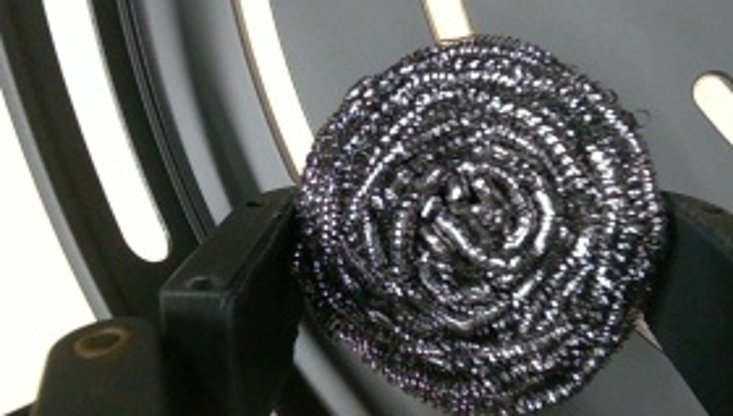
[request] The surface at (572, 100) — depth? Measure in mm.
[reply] 71 mm
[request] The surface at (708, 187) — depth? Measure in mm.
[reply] 109 mm
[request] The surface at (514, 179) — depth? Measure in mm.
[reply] 70 mm
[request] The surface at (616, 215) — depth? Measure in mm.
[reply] 69 mm
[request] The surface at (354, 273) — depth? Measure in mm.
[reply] 75 mm
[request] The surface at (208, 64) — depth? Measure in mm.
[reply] 127 mm
